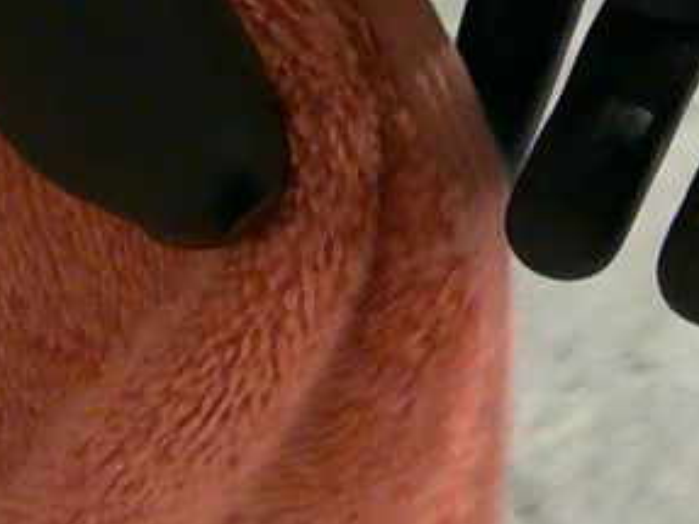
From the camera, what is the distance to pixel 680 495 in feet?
1.884

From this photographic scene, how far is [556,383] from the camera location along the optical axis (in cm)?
59.4

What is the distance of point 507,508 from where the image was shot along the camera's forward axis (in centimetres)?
56.4

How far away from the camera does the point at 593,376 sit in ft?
1.965

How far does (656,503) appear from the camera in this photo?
1.875 feet
